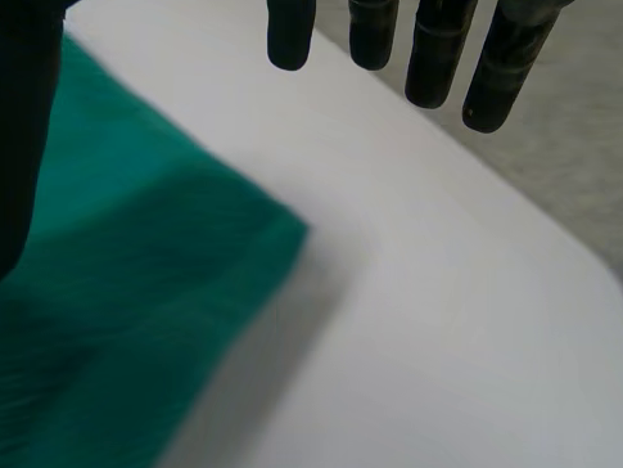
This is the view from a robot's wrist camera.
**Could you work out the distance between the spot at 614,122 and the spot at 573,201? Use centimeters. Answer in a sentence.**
The 3D distance between the spot at 614,122 and the spot at 573,201 comes to 9.0 centimeters.

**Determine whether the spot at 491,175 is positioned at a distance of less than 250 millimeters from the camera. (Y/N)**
N

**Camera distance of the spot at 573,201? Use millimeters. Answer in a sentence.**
Looking through the camera, the spot at 573,201 is about 576 millimeters away.

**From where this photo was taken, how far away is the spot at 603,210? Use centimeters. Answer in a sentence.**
The spot at 603,210 lies at roughly 57.0 centimeters from the camera.

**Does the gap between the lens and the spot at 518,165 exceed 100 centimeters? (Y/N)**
N

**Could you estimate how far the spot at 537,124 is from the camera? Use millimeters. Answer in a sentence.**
The spot at 537,124 is at a depth of 553 millimeters.

